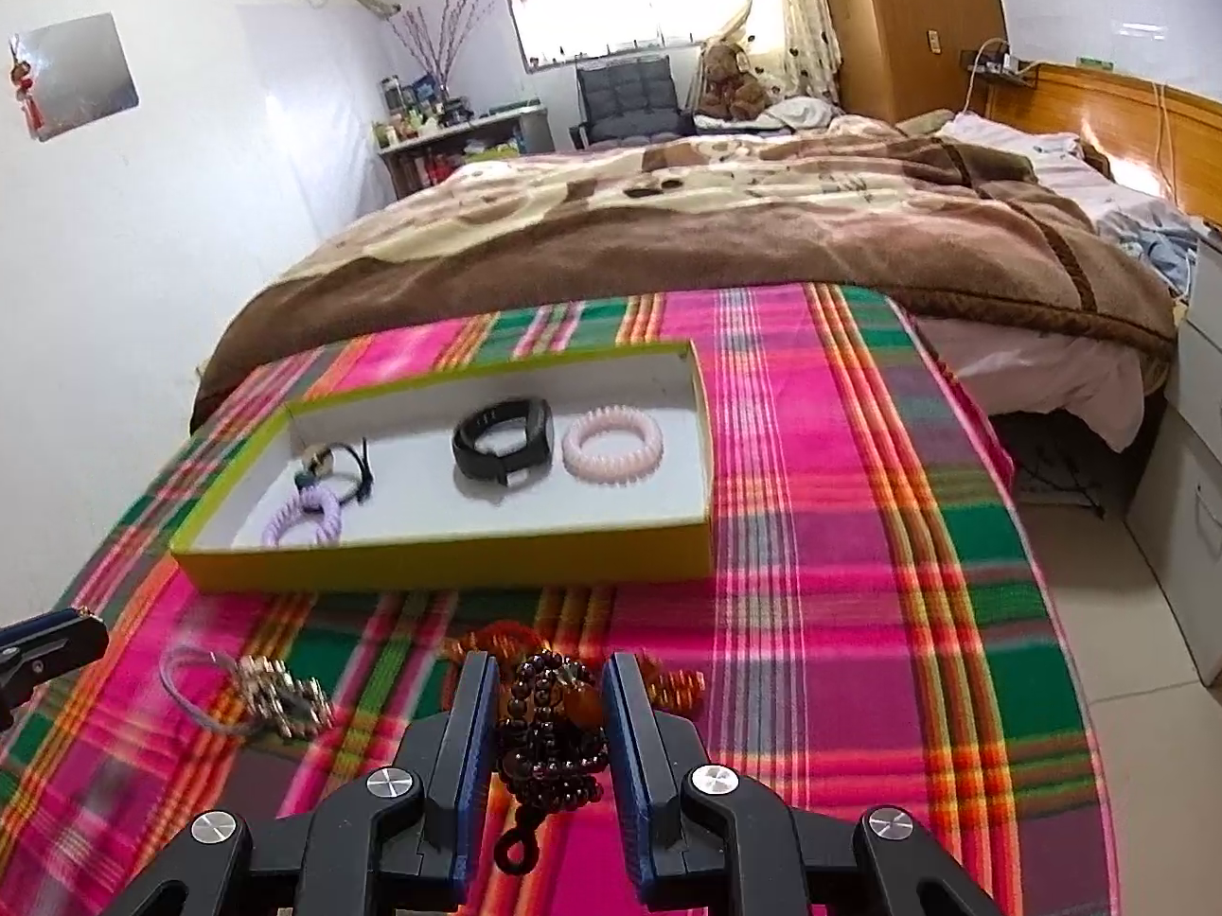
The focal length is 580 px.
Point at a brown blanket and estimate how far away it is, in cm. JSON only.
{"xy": [935, 224], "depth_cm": 65.3}
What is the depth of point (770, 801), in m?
0.069
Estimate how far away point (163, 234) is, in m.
1.305
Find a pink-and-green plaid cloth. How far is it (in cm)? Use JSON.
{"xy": [872, 634], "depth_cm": 18.1}
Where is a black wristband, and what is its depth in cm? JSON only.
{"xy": [530, 412], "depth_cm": 31.1}
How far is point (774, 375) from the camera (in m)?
0.319
